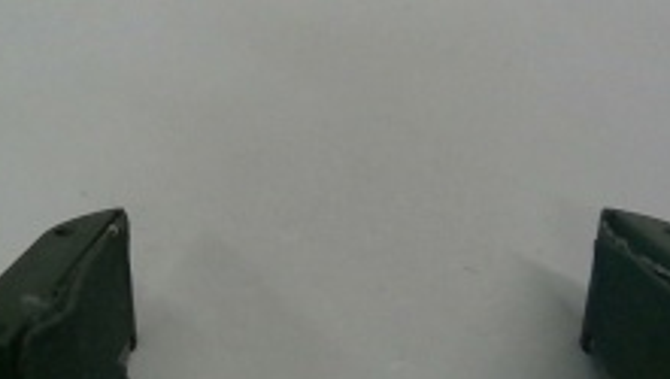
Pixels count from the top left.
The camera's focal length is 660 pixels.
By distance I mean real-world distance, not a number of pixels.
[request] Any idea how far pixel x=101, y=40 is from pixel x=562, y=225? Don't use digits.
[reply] four inches
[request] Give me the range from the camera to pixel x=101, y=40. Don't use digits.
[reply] five inches
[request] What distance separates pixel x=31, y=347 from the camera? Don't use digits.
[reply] two inches
